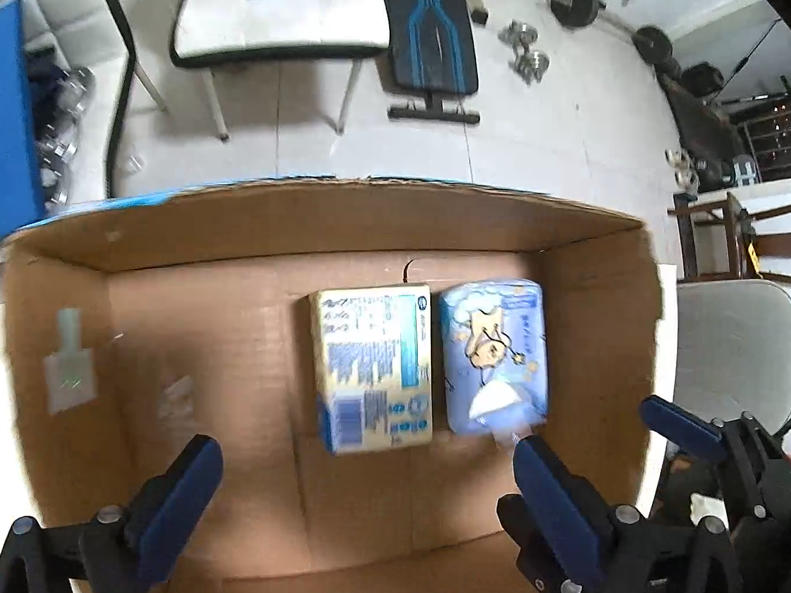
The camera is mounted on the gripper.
**I need to know which of the yellow tissue pack and the black exercise bench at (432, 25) is farther from the camera.**
Seen from the camera, of the yellow tissue pack and the black exercise bench the further one is the black exercise bench.

**How long is the yellow tissue pack, measured along its longest visible side?**
The object referred to as the yellow tissue pack is roughly 8.5cm long.

**In the actual world, the yellow tissue pack at (372, 366) is how far from the open cardboard box at (223, 227)?**
The yellow tissue pack and the open cardboard box are 9.7cm apart.

**How far away does the open cardboard box sit from the point where this was shot?**
From the viewpoint of this photo, the open cardboard box is 14.3cm away.

